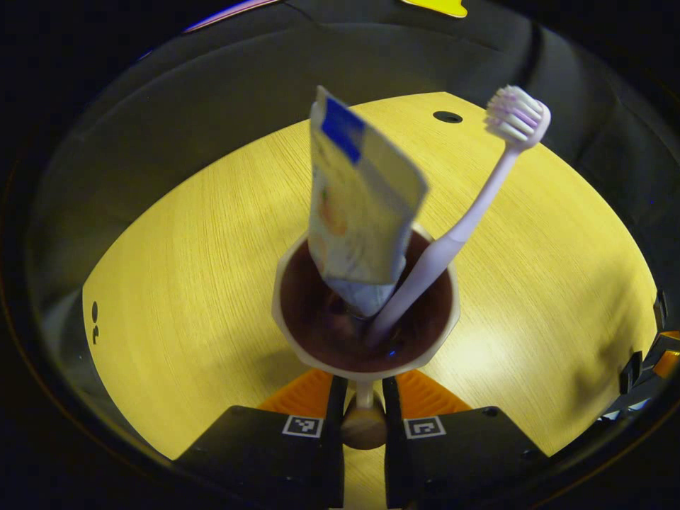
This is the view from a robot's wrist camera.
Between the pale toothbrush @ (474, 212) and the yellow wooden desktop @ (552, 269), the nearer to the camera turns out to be the pale toothbrush.
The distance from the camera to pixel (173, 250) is 10 inches.
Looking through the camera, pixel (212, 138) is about 11 inches away.
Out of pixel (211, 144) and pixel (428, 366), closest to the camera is pixel (428, 366).
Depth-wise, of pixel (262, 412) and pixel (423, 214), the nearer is pixel (262, 412).
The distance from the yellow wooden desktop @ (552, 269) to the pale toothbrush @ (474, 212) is 8 inches.
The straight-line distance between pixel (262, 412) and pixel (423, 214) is 9 inches.
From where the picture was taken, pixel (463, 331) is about 6 inches away.
